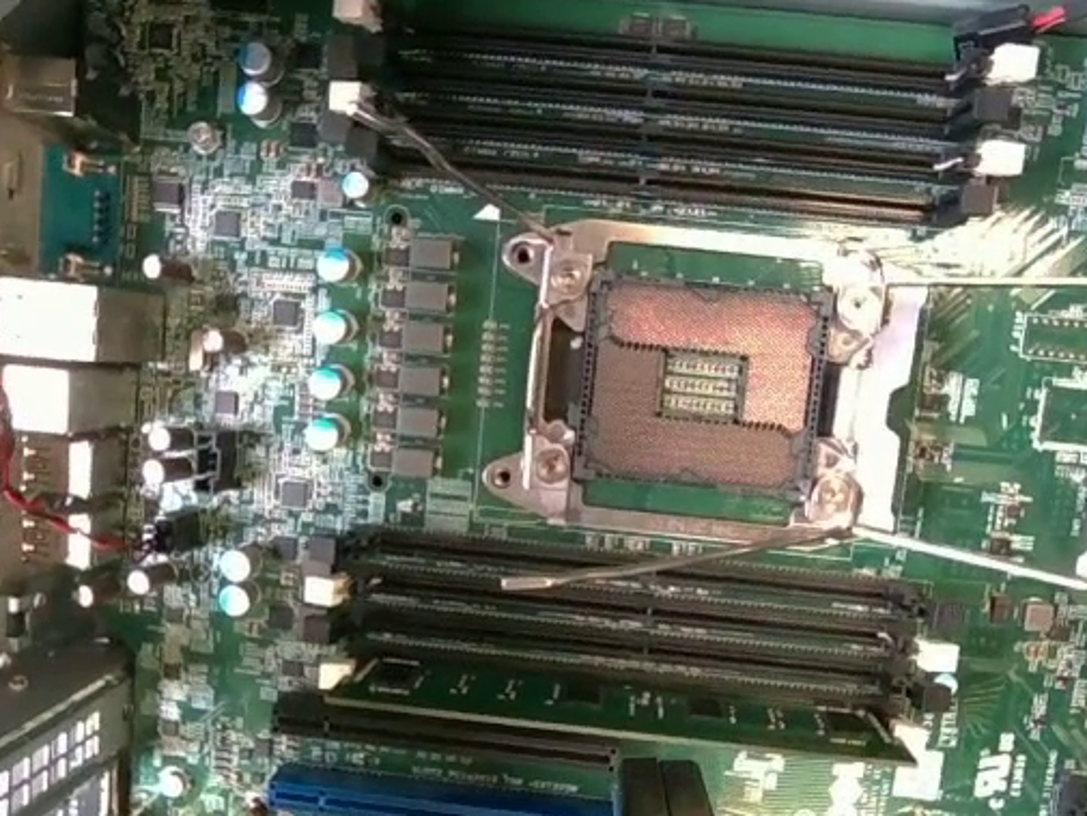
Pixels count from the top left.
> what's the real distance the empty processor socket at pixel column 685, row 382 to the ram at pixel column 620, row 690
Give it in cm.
about 7.9 cm
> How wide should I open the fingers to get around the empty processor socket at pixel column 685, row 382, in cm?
about 6.0 cm
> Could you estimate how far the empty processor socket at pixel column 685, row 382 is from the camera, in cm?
about 21.2 cm
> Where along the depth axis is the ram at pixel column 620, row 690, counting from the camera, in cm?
about 21.3 cm
